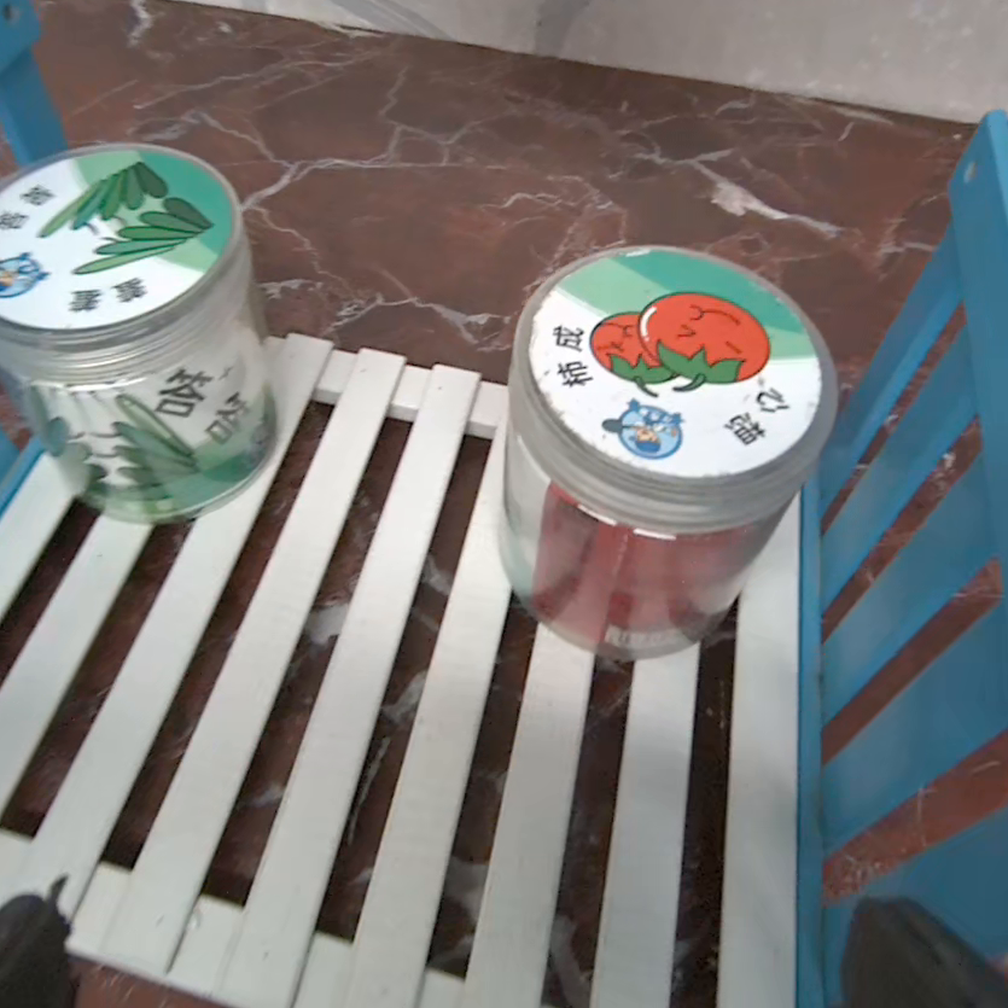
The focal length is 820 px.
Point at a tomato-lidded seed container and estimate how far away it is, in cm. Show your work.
Position in the image: (671, 377)
Opposite edges: (549, 626), (729, 264)
Span in pixels = √((729 − 549)² + (626 − 264)²) = 404 px
Physical span ≈ 11.3 cm
Distance from the camera = focal length × physical span ÷ span in pixels = 820 × 11.3 ÷ 404 = 22.9 cm
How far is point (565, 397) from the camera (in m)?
0.205
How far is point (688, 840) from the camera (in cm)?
24.4
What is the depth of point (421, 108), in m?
0.464
